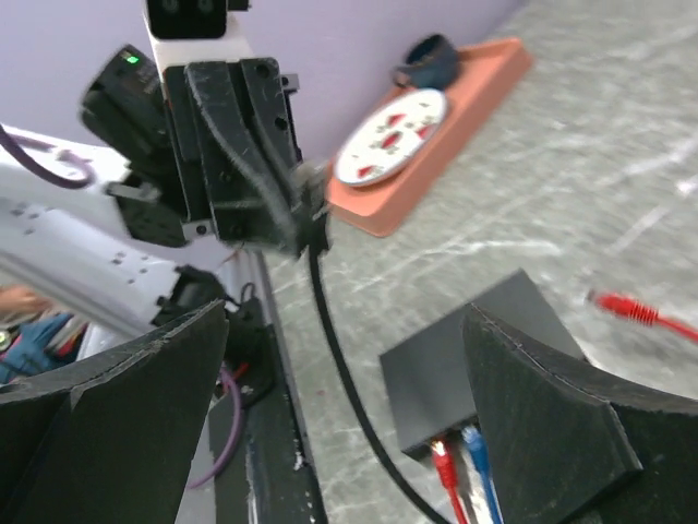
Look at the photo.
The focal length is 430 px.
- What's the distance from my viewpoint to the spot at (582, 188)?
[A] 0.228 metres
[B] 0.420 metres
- [B] 0.420 metres
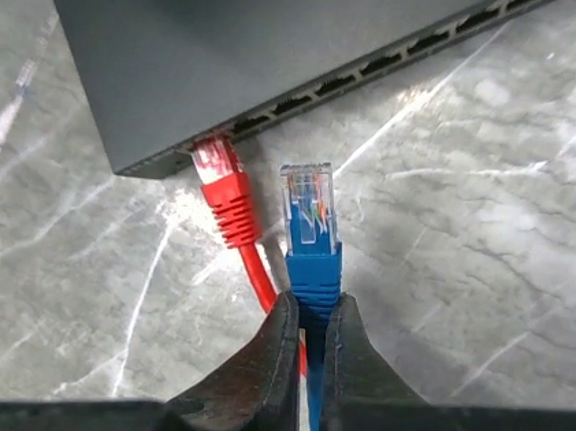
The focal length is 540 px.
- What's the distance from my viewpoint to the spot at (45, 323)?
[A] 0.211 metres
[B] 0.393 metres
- [A] 0.211 metres
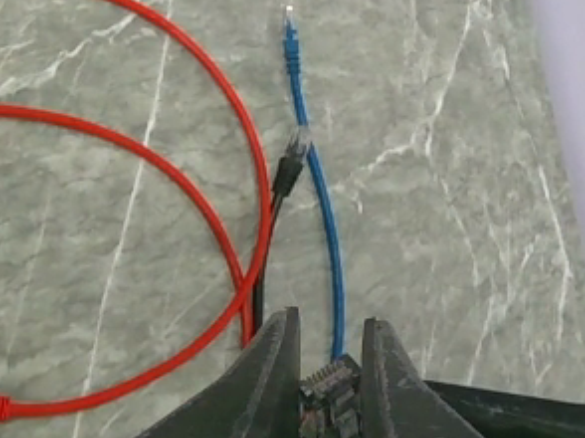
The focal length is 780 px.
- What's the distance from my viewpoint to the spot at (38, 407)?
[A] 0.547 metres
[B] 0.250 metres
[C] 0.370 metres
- [C] 0.370 metres
